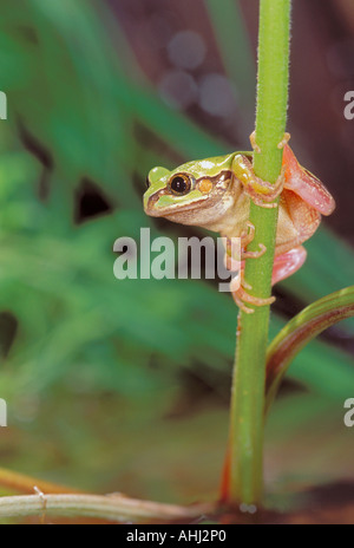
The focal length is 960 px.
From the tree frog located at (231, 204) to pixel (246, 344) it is 2.5 centimetres.
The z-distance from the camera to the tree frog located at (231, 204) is 17.1 centimetres.
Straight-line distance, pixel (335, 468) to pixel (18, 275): 9.0 centimetres.
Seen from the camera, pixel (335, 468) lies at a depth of 22.1 centimetres.
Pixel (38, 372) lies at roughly 23.7 centimetres from the camera.
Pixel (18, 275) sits 23.9 centimetres from the camera.
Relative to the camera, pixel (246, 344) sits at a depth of 16.6 centimetres.
